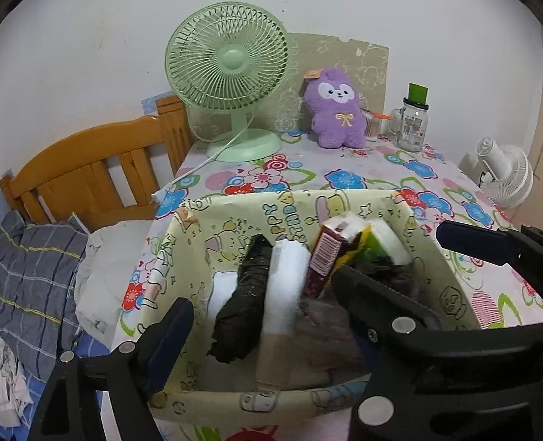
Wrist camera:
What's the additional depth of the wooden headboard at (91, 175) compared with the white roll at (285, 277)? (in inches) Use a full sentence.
Relative to the camera, the wooden headboard at (91, 175) is deeper than the white roll at (285, 277) by 17.2 inches.
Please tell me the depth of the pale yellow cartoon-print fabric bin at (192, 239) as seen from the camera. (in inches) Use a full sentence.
The pale yellow cartoon-print fabric bin at (192, 239) sits 7.3 inches from the camera.
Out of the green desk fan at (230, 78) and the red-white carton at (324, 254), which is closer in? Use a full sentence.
Of the green desk fan at (230, 78) and the red-white carton at (324, 254), nearest the camera position is the red-white carton.
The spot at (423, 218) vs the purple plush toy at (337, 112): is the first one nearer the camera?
Yes
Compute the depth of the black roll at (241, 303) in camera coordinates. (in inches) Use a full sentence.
The z-distance from the camera to the black roll at (241, 303) is 5.5 inches.
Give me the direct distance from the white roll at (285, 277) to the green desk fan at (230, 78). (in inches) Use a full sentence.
As the crow flies, the white roll at (285, 277) to the green desk fan at (230, 78) is 13.3 inches.
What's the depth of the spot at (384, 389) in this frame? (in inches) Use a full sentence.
Seen from the camera, the spot at (384, 389) lies at a depth of 1.6 inches.
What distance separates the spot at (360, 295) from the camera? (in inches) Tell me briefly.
The spot at (360, 295) is at a depth of 3.1 inches.
